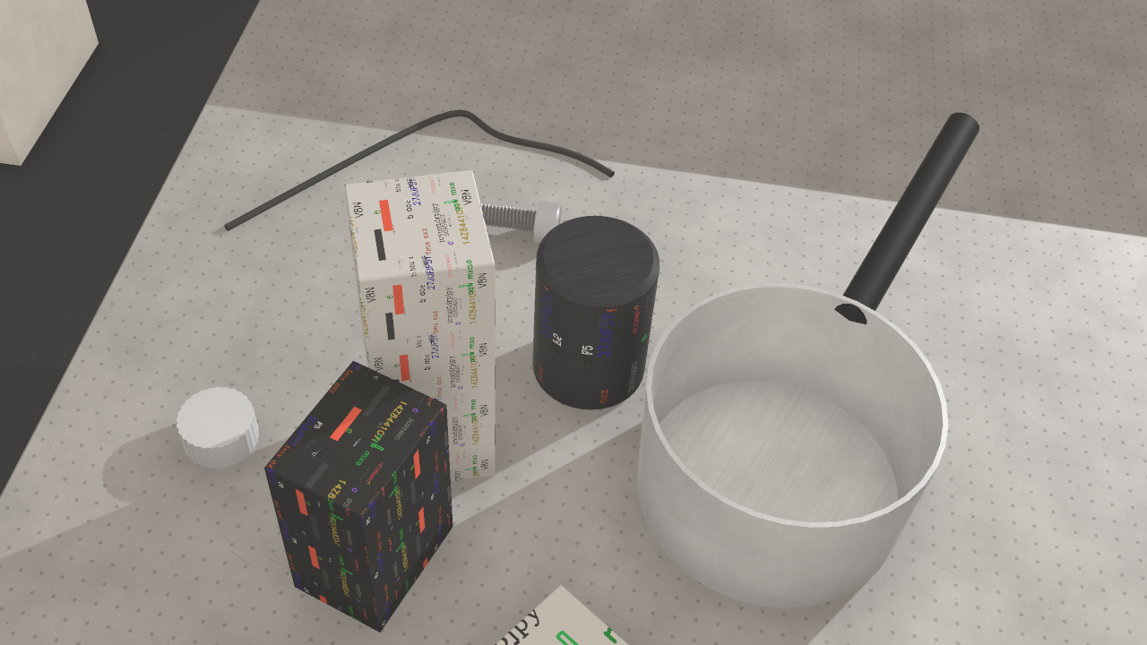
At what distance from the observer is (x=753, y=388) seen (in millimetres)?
833

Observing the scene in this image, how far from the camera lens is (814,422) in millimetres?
818

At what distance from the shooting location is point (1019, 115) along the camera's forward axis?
3.373ft

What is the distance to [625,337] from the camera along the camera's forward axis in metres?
0.766

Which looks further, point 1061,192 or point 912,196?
point 1061,192

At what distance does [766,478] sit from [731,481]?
0.022 meters

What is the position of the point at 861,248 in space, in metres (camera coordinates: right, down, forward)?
(0.209, -0.054, 0.924)

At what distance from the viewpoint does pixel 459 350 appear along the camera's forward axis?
683 millimetres

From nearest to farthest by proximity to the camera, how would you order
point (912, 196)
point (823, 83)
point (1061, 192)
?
point (912, 196), point (1061, 192), point (823, 83)

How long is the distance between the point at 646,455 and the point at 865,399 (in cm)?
16.2

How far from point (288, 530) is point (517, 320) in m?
0.248

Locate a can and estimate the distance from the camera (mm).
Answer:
[593,311], 741 mm

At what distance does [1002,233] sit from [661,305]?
0.881 ft

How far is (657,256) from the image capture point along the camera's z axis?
76.3cm

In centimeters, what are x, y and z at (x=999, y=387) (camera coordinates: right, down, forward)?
(28.4, 4.3, 84.8)

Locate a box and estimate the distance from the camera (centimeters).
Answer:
(431, 301), 64.8 centimeters

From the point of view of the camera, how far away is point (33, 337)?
1.973 meters

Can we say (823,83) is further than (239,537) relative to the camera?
Yes

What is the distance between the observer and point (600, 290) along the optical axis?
740 mm
